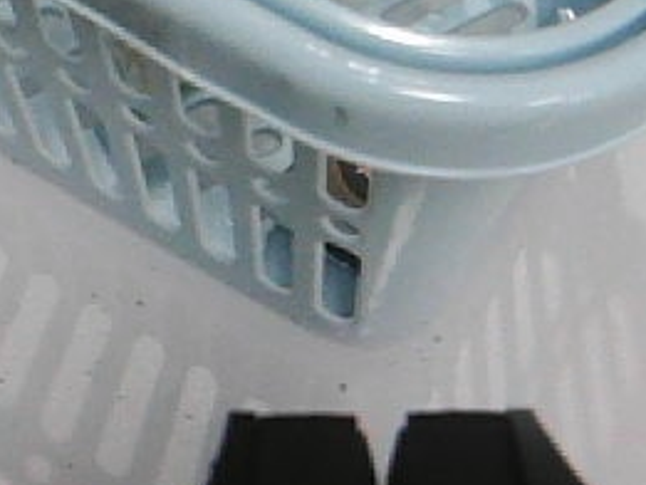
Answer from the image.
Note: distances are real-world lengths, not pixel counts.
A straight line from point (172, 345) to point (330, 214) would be 0.107 m long.
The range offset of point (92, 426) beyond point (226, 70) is 0.157 m.
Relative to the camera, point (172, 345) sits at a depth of 0.374 m.
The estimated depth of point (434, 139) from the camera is 0.198 m.
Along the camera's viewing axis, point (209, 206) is 0.356 m out.
